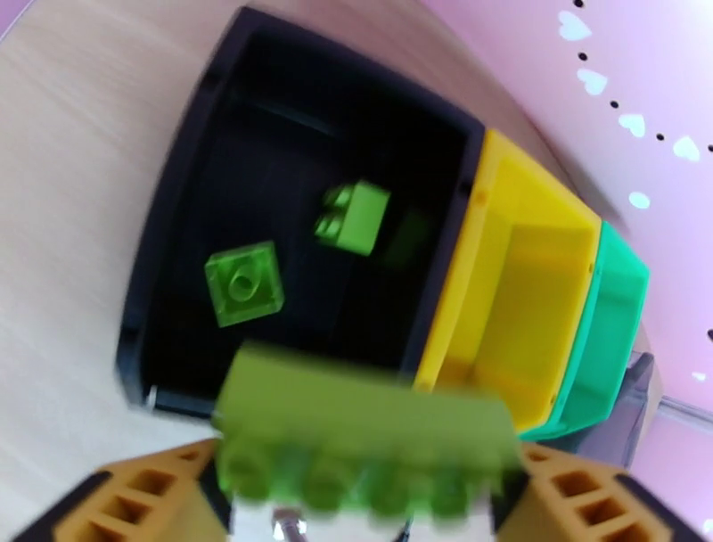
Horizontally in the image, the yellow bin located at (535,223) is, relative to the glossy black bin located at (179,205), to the right.
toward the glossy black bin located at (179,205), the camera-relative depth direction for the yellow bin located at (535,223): closer
